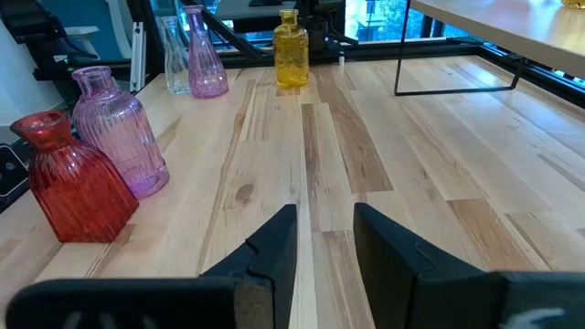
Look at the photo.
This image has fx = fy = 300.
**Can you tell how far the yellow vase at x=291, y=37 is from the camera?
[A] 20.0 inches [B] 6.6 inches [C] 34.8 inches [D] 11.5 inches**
A

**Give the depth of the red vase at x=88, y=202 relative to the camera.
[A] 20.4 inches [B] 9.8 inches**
B

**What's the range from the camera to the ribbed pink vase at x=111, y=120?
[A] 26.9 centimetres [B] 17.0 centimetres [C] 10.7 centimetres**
A

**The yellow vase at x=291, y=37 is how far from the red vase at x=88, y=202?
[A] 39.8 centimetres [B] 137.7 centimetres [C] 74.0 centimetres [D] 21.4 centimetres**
A

